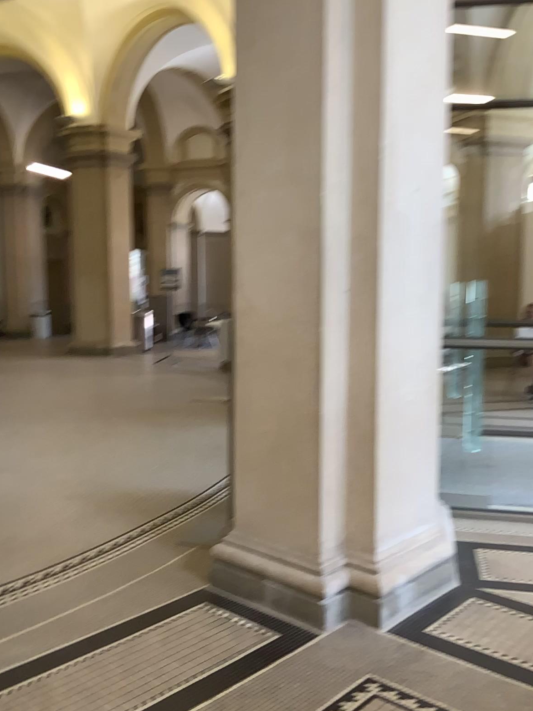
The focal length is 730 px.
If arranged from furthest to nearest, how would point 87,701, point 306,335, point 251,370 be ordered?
1. point 251,370
2. point 306,335
3. point 87,701

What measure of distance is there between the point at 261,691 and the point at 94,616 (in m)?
0.97

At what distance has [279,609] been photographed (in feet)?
10.8

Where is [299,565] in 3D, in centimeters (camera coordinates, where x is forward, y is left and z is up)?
(331, -15, -95)

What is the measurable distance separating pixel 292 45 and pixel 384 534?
87.6 inches

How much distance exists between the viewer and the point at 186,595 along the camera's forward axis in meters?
3.50

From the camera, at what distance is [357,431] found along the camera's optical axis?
3.36 meters

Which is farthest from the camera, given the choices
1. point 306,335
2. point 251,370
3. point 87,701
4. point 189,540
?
point 189,540

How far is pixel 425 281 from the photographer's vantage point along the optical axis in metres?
3.35

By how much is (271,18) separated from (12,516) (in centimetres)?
325

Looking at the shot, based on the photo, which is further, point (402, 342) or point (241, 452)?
point (241, 452)

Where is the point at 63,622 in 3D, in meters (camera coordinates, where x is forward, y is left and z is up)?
(3.22, 0.89, -1.18)

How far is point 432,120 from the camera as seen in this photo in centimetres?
329

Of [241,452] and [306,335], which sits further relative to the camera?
[241,452]

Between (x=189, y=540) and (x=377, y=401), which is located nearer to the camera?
(x=377, y=401)

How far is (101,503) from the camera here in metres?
4.82

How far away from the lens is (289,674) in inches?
110

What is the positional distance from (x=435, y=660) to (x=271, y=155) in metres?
2.24

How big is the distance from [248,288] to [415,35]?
1.35 meters

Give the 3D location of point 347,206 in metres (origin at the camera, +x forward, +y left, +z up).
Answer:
(3.24, -0.36, 0.66)

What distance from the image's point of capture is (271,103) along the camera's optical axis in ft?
10.7

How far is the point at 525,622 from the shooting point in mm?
3202

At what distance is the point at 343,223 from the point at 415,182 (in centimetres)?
38
